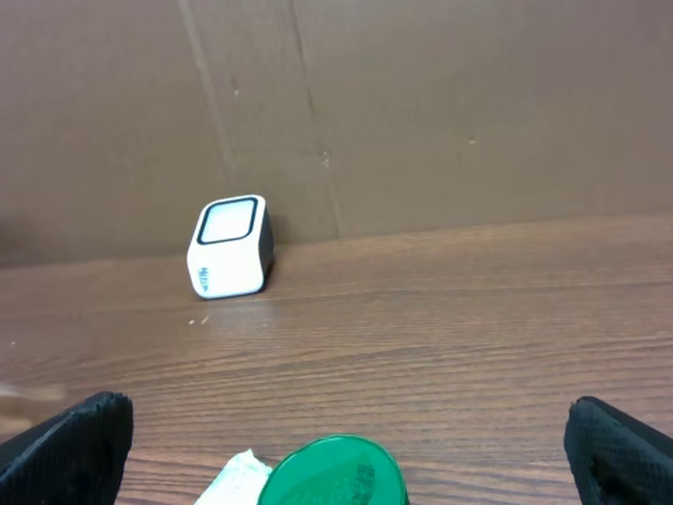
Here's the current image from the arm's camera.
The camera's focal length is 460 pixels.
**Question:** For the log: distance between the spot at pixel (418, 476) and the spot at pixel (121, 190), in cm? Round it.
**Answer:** roughly 63 centimeters

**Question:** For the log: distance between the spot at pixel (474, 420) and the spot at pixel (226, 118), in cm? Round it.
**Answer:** roughly 49 centimeters

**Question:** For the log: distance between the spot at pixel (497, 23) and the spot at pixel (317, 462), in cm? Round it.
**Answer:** roughly 49 centimeters

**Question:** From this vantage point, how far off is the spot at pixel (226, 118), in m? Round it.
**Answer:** Roughly 0.62 meters.

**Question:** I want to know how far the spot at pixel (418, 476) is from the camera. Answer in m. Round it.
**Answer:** I'd estimate 0.29 meters.

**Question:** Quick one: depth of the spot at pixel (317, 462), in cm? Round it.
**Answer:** Somewhere near 21 centimeters.

